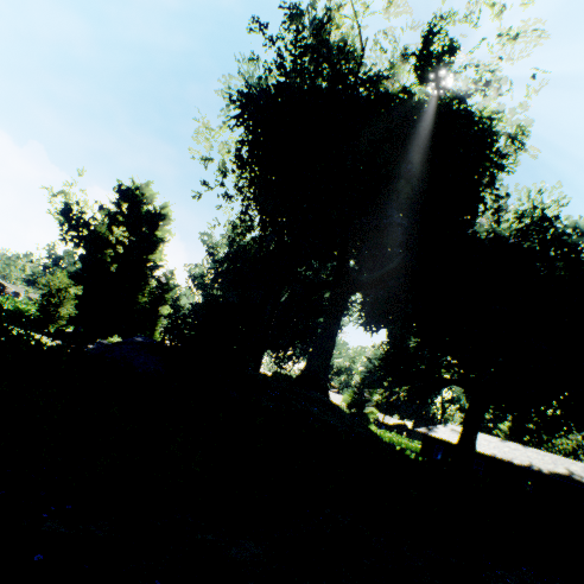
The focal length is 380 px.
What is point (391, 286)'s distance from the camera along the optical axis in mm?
33386

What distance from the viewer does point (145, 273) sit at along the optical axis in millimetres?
52460

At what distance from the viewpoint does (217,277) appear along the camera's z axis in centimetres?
5818

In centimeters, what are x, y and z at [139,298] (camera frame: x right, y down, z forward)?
(-2170, 96, 5254)

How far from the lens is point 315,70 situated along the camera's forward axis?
19244mm

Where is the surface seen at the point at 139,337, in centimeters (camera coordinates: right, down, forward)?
(-1049, 314, 2519)

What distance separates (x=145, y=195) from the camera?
5306 cm

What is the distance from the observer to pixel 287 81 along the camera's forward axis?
3272 centimetres

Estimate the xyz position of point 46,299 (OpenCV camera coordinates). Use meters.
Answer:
(-15.07, 0.47, 22.35)

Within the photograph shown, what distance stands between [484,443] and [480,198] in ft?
101

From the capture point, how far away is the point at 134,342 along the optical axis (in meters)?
23.6

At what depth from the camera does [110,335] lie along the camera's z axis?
4945 centimetres

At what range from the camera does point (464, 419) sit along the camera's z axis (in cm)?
3797

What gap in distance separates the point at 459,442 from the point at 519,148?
26748mm

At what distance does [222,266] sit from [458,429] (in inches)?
1679
